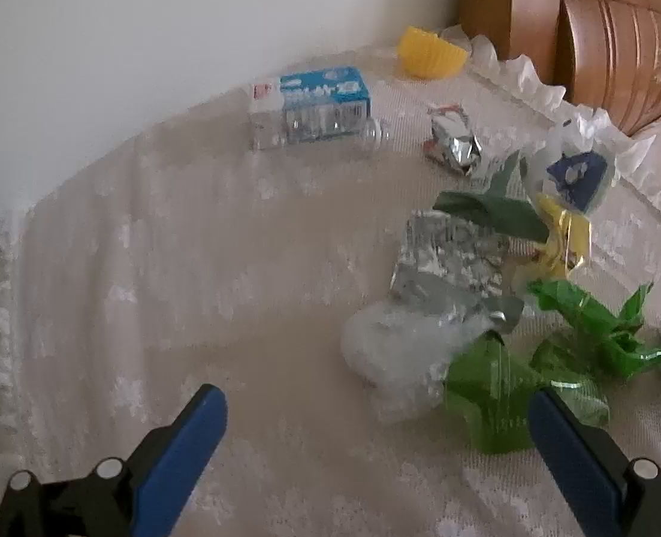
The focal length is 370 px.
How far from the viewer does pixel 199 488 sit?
17.0 cm

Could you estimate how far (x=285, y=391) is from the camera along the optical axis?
0.199 m

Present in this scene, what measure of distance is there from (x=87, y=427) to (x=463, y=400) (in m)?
0.234

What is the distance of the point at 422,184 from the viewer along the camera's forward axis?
11.02 inches

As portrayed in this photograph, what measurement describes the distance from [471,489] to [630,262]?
212 mm

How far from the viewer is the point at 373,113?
1.122ft

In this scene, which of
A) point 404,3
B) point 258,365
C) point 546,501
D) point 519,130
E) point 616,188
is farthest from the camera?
point 404,3

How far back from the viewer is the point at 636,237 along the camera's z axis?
0.230 m

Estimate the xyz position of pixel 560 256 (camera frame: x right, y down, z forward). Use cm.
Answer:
(13.9, -0.9, 19.4)

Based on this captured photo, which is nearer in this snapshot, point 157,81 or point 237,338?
point 237,338

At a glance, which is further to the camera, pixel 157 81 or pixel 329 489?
pixel 157 81

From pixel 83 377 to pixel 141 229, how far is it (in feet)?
0.421

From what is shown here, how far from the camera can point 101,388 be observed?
207 mm

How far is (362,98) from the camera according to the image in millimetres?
294

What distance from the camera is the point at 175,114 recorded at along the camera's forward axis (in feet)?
1.250

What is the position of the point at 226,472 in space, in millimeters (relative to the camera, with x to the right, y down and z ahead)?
(-60, 110, 175)

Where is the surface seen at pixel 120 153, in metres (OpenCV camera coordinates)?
(-0.239, -0.131, 0.354)

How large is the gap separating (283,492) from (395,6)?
54.4 centimetres

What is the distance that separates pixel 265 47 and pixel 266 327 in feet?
1.117

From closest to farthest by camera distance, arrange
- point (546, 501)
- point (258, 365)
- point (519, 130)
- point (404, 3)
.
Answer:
point (546, 501), point (258, 365), point (519, 130), point (404, 3)

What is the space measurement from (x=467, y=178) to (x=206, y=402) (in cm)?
26.1

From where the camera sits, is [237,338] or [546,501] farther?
[237,338]

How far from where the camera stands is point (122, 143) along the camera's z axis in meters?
0.364
